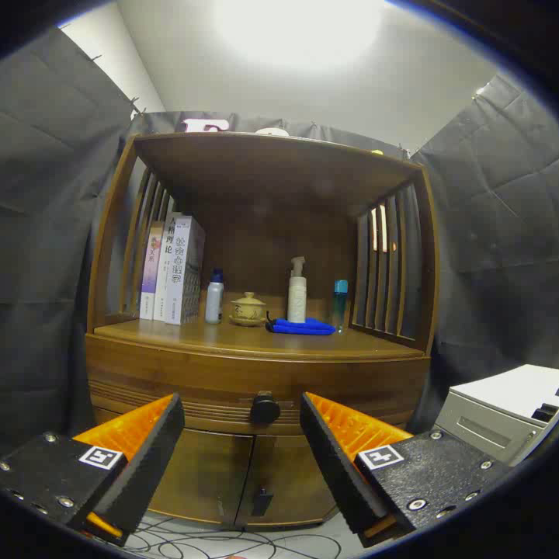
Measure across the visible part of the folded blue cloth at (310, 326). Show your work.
Actual size: about 14.5 cm
Opposite edges: (267, 324), (335, 328)
Size in the image = sqrt((335 - 267)^2 + (328 - 324)^2) = 68 px
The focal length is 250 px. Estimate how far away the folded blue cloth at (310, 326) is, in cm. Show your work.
Depth = focal length * actual size / size in the image = 250 * 14.5 / 68 = 53.3 cm
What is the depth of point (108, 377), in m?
0.313
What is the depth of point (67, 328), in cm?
80.4
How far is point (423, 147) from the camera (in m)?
1.021
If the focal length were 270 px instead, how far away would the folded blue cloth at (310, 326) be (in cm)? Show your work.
Depth = focal length * actual size / size in the image = 270 * 14.5 / 68 = 57.6 cm
